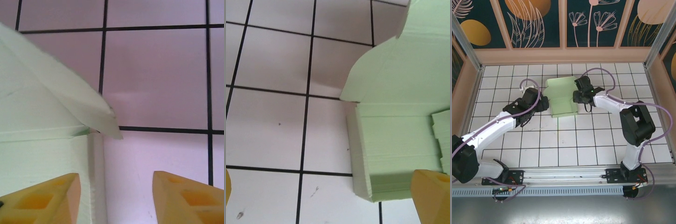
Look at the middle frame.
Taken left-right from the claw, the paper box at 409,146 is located 12.5 centimeters to the right.
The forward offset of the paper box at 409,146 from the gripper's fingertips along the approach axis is 15.3 centimeters.
